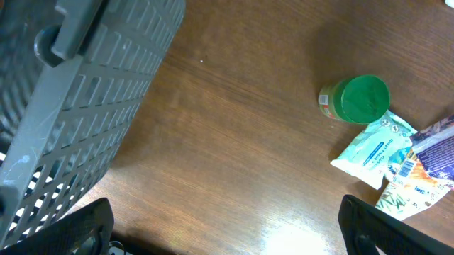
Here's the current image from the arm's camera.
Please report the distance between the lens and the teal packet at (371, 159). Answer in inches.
14.2 in
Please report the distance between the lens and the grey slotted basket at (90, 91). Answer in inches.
6.9 in
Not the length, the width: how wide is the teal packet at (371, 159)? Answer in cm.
7.9 cm
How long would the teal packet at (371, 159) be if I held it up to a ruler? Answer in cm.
11.4 cm
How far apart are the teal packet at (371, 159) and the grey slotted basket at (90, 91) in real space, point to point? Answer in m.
0.387 m
